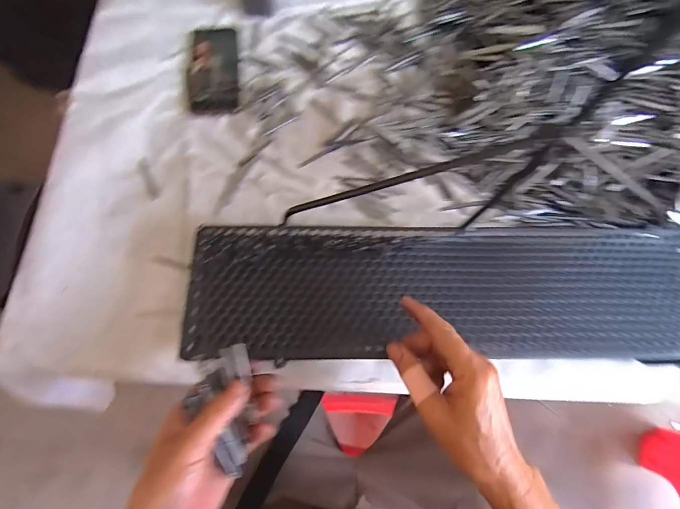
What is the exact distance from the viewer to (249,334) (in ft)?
1.072

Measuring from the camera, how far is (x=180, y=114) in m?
0.465

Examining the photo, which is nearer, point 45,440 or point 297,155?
point 297,155

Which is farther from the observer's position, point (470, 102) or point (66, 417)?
point (66, 417)

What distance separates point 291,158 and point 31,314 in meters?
0.363

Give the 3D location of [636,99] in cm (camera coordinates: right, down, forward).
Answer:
(42.7, -22.4, 47.0)

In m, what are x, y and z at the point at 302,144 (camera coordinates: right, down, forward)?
(-0.055, -0.161, 0.474)

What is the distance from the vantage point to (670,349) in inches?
13.36

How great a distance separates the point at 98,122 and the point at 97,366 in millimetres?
315

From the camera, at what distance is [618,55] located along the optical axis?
0.467 m

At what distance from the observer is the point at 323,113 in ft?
1.604

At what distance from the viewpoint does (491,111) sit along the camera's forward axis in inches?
18.28

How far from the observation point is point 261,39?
20.94 inches

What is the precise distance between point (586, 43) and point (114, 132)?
2.240 ft

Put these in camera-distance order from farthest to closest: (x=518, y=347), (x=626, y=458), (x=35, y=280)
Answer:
(x=626, y=458), (x=35, y=280), (x=518, y=347)

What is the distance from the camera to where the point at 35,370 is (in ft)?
1.229

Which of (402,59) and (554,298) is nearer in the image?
(554,298)

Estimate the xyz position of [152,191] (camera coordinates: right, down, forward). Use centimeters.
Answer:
(-25.1, -8.5, 43.6)

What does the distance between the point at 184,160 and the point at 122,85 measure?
0.443 ft

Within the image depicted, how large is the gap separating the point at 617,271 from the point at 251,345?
40.6 centimetres

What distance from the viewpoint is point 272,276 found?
13.69 inches

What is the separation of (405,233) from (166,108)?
383mm

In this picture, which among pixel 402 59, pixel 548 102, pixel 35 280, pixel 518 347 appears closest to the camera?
pixel 518 347
